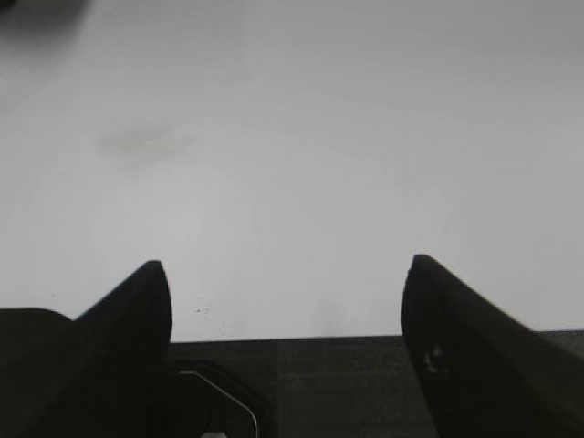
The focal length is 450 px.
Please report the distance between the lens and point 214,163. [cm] 32.1
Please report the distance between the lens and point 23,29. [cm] 35.7
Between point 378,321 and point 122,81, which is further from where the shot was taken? point 122,81
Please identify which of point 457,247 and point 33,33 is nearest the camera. point 457,247
